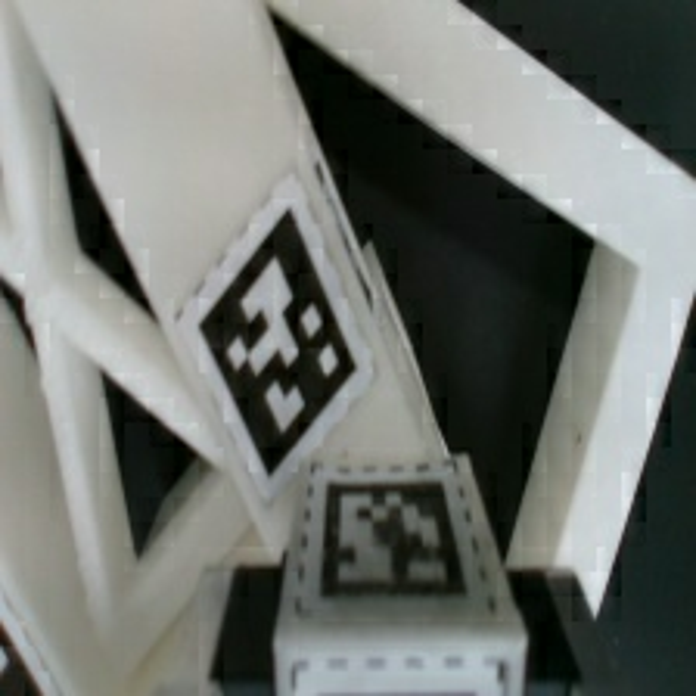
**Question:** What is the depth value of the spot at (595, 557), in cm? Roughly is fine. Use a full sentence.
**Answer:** The camera sees the spot at (595, 557) at a depth of 17 centimetres.

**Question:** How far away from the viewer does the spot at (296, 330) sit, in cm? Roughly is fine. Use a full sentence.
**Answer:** In camera coordinates, the spot at (296, 330) has a depth of 8 centimetres.

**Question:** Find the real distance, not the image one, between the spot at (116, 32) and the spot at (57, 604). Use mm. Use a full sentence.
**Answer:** The straight-line distance between the spot at (116, 32) and the spot at (57, 604) is 62 millimetres.

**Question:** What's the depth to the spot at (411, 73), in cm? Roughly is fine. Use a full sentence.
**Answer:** The range from the camera to the spot at (411, 73) is 15 centimetres.

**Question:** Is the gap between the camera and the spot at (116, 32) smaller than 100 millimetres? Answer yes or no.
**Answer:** yes

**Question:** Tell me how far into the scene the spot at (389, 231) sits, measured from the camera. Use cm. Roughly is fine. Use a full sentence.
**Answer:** Measured from the camera, the spot at (389, 231) is 18 centimetres away.

